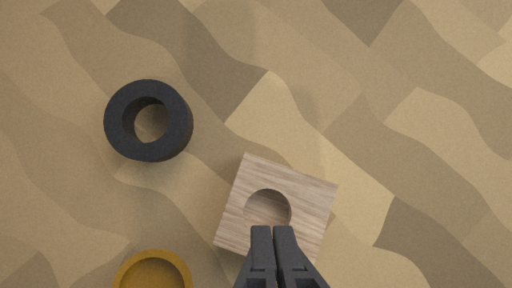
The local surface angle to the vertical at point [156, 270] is 90°.
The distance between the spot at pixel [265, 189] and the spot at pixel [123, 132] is 0.102 metres.
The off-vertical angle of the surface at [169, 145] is 89°.
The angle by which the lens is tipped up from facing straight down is 7°.
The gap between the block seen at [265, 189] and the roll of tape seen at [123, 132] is 0.042 metres.
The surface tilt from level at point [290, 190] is 0°.
